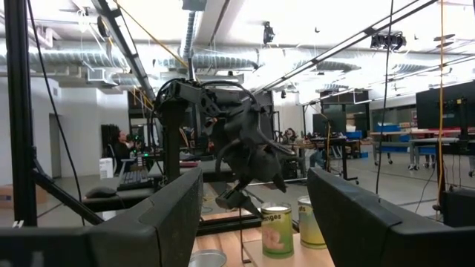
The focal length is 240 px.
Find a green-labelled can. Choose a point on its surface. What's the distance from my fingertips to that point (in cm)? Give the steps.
Where the fingertips would meet: pixel (258, 176), depth: about 10.9 cm
Green-labelled can: pixel (277, 233), depth: about 49.8 cm
Forward = object depth - fingertip depth = 49.8 - 10.9 = 38.9 cm
Right of the fingertips: about 7.8 cm
Down from the fingertips: about 18.5 cm
Total distance = sqrt(forward^2 + right^2 + down^2) = sqrt(38.9^2 + 7.8^2 + 18.5^2) = 43.8 cm
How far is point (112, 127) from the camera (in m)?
5.068
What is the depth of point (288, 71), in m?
4.979
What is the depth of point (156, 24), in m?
3.707
